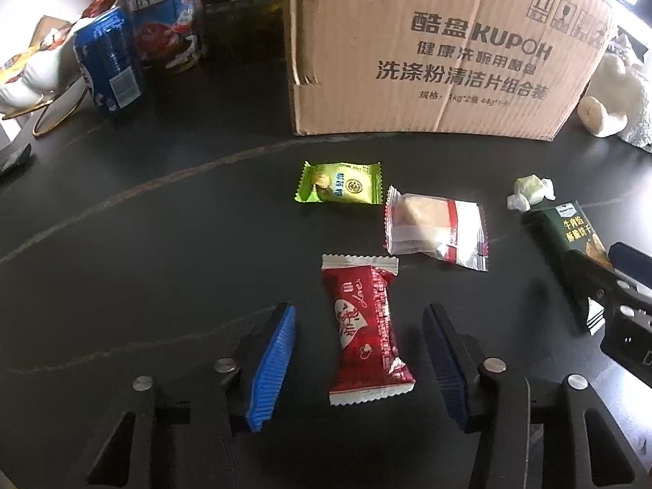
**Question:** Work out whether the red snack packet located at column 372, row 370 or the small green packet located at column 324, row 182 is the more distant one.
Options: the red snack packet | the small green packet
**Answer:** the small green packet

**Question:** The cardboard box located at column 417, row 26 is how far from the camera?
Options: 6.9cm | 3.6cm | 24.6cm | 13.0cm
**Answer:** 13.0cm

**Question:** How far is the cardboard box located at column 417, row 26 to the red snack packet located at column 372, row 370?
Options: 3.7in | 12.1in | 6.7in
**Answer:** 6.7in

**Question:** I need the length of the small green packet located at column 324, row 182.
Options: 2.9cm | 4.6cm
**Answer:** 4.6cm

